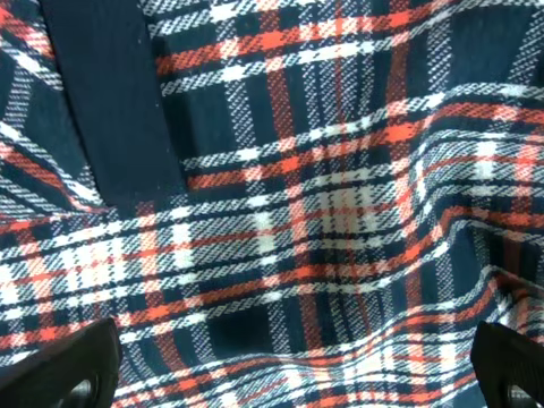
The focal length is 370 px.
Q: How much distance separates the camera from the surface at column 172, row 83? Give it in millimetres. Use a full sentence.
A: The distance from the camera to the surface at column 172, row 83 is 108 millimetres.
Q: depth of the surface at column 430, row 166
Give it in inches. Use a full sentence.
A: The z-distance from the camera to the surface at column 430, row 166 is 4.6 inches.
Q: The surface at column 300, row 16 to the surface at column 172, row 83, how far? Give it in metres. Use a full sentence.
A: The distance of the surface at column 300, row 16 from the surface at column 172, row 83 is about 0.041 metres.
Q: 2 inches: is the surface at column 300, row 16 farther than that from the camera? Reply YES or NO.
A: YES
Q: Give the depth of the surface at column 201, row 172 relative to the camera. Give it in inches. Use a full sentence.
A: The distance between the lens and the surface at column 201, row 172 is 4.6 inches.
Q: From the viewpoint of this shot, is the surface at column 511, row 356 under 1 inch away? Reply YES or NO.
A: NO
